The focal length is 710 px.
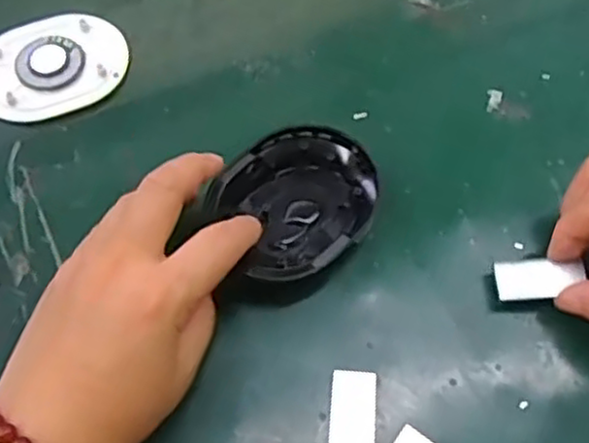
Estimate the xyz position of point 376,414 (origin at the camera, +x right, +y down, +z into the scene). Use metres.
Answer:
(0.037, 0.087, 0.321)

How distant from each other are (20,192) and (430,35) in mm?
253

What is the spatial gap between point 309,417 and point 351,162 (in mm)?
131

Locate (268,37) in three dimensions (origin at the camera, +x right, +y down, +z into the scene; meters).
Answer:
(-0.016, -0.112, 0.428)

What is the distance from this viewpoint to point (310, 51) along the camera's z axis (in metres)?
0.422

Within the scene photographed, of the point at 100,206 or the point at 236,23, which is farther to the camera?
the point at 236,23

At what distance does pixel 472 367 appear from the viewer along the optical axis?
33.5 cm

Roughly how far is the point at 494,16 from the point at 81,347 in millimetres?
315

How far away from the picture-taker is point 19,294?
346 millimetres

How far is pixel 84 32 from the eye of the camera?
1.387 ft

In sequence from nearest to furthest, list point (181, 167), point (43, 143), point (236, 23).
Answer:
point (181, 167) < point (43, 143) < point (236, 23)

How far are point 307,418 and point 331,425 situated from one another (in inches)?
0.44

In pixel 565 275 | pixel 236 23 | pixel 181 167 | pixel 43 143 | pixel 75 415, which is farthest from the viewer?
pixel 236 23

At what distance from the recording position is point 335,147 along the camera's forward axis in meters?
0.372

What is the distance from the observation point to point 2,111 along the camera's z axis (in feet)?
1.311

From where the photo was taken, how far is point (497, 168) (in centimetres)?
38.6

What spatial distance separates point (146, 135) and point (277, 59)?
9.2cm

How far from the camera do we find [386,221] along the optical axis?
370mm

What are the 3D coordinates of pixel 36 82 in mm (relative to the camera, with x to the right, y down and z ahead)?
(-150, -81, 406)

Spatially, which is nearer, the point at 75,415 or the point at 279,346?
the point at 75,415

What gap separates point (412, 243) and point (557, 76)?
0.145 metres

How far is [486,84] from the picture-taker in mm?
412

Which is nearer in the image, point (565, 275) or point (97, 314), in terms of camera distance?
point (97, 314)
